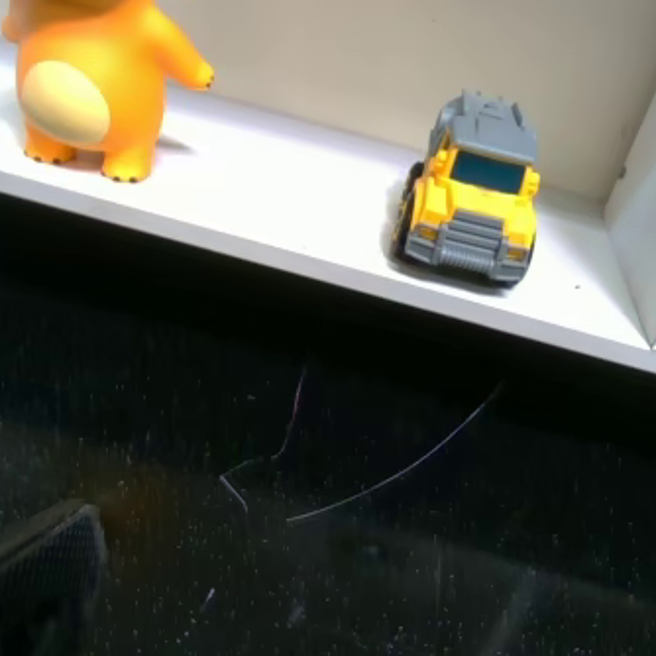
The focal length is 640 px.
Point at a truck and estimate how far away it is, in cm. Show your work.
Pixel: (476, 187)
Opposite edges: (457, 267), (502, 98)
Size in pixels = sqrt((502 - 457)^2 + (267 - 98)^2) = 175 px
Physical size: about 8.1 cm
Depth = focal length * physical size / size in pixels = 640 * 8.1 / 175 = 29.6 cm
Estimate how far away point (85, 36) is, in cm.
28.4
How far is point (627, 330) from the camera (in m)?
0.307
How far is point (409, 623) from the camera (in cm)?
25.8
